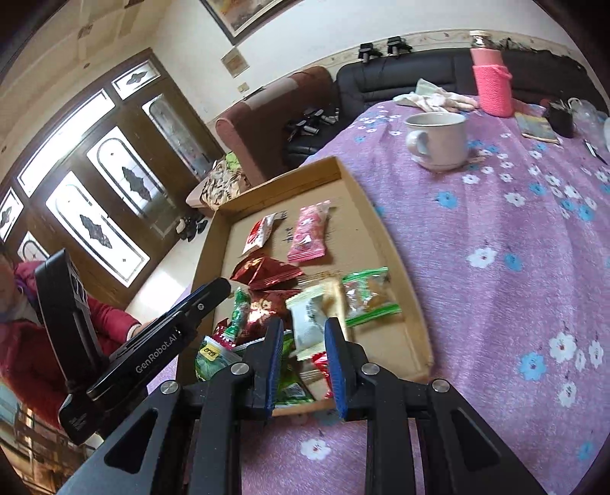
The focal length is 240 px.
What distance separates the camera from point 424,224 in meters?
0.21

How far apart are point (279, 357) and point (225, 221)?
0.32 metres

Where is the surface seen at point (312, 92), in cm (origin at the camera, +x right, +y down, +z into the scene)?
(7.7, -117.8, 130.6)

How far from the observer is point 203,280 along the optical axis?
270 mm

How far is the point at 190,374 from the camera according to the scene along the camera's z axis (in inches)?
7.47

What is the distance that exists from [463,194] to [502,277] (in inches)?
4.44

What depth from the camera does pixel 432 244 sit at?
19.4cm

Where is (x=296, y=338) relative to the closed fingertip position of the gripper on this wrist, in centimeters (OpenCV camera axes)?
(-0.5, 1.9, 3.5)

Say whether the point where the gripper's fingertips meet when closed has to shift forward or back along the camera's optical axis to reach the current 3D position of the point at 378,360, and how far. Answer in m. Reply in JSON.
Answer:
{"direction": "forward", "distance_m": 0.024}

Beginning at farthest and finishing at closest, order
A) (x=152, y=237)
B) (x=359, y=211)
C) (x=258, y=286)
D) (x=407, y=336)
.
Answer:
1. (x=152, y=237)
2. (x=359, y=211)
3. (x=258, y=286)
4. (x=407, y=336)

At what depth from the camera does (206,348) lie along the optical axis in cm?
18.3

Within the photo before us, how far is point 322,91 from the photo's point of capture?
1353 mm

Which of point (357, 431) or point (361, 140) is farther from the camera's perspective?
point (361, 140)

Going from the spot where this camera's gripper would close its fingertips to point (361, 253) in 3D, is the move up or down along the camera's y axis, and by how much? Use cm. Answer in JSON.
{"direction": "up", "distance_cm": 4.5}

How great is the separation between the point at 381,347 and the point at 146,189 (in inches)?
122.20

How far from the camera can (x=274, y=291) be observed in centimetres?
21.8

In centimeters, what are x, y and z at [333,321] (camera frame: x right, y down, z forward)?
(1.6, 3.0, 11.6)

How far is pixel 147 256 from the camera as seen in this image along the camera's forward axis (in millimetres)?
2531

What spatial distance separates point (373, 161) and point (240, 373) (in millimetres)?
343

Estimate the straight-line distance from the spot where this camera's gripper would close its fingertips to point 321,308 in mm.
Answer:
53

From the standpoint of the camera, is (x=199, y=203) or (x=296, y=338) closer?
(x=296, y=338)

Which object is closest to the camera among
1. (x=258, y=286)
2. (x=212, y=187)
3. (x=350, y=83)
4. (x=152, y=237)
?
(x=258, y=286)

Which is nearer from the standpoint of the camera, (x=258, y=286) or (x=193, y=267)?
(x=258, y=286)

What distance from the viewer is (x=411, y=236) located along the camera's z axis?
0.695ft

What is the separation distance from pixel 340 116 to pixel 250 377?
163.4 centimetres

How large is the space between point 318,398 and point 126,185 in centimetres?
305.9

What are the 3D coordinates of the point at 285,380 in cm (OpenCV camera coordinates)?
(-1.2, 8.8, 16.0)
